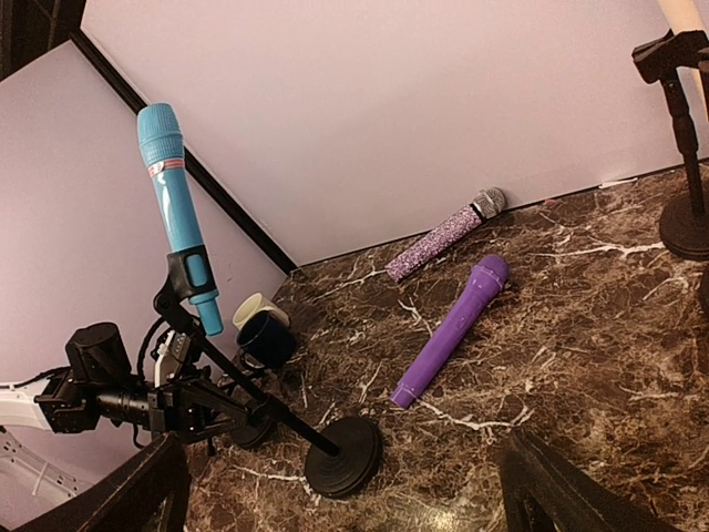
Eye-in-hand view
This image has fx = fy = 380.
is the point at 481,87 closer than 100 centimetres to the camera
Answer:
yes
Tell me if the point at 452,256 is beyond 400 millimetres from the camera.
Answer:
yes
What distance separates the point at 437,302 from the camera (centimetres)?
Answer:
56 centimetres
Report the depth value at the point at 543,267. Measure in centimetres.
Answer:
46 centimetres
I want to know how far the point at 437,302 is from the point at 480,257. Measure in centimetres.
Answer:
10 centimetres
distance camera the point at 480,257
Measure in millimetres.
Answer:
565 millimetres
